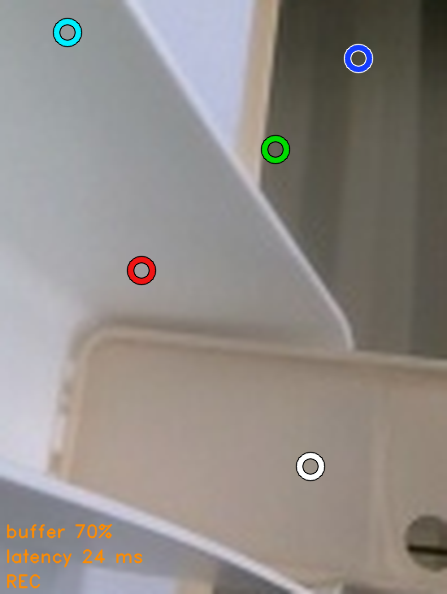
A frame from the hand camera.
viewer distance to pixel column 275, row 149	180.9 cm
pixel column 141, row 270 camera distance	30.8 cm
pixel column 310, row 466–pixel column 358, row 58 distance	158.8 cm
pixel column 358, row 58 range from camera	182.3 cm
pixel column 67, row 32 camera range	19.0 cm
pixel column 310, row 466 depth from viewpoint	33.9 cm
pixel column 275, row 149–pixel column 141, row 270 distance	153.1 cm
